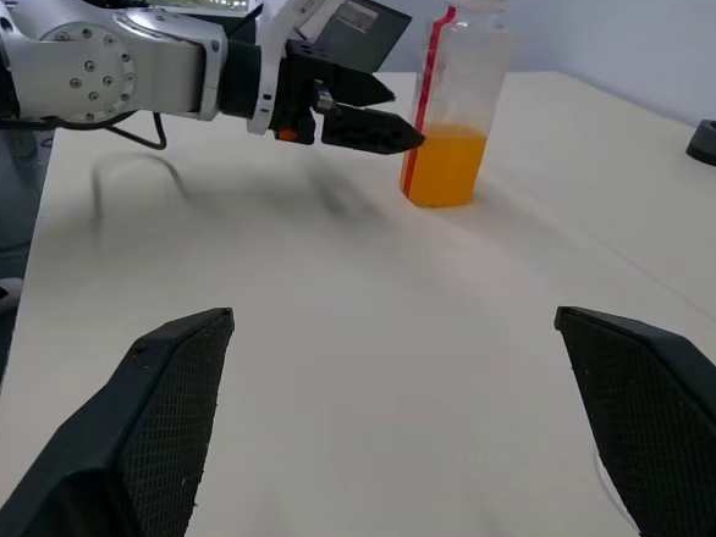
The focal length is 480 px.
Q1. Depth of the spot at pixel (x=693, y=313) from the viewer? Use cm.
A1. From the viewpoint of this photo, the spot at pixel (x=693, y=313) is 31.3 centimetres away.

Q2. Depth of the spot at pixel (x=207, y=181) from the viewer? Use cm.
A2. From the viewpoint of this photo, the spot at pixel (x=207, y=181) is 38.3 centimetres away.

Q3. Depth of the spot at pixel (x=43, y=199) from the viewer? Use cm.
A3. From the viewpoint of this photo, the spot at pixel (x=43, y=199) is 33.8 centimetres away.

Q4. Depth of the spot at pixel (x=102, y=187) from the viewer? Use cm.
A4. From the viewpoint of this photo, the spot at pixel (x=102, y=187) is 35.8 centimetres away.

Q5. Depth of the spot at pixel (x=709, y=399) from the viewer? Use cm.
A5. From the viewpoint of this photo, the spot at pixel (x=709, y=399) is 6.5 centimetres away.

Q6. Depth of the spot at pixel (x=422, y=322) from the viewer? Use cm.
A6. From the viewpoint of this photo, the spot at pixel (x=422, y=322) is 27.4 centimetres away.

